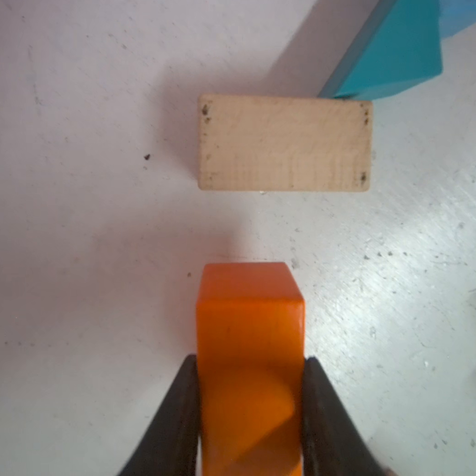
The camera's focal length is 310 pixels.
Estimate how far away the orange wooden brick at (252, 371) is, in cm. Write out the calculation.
Real span ≈ 2.9 cm
Edges: (198, 371), (302, 371)
Span in pixels = 302 - 198 = 104 px
Distance = focal length × real span / span in pixels = 310 × 2.9 / 104 = 8.6 cm
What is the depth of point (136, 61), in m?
0.12
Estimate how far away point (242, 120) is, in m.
0.10
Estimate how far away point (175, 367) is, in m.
0.13
